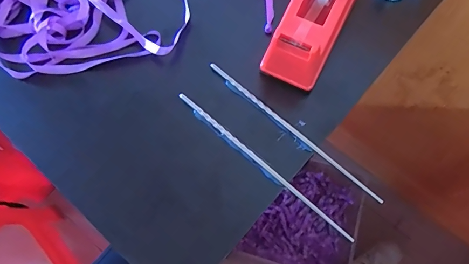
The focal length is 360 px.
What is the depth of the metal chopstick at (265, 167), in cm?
36.5
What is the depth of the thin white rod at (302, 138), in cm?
37.5
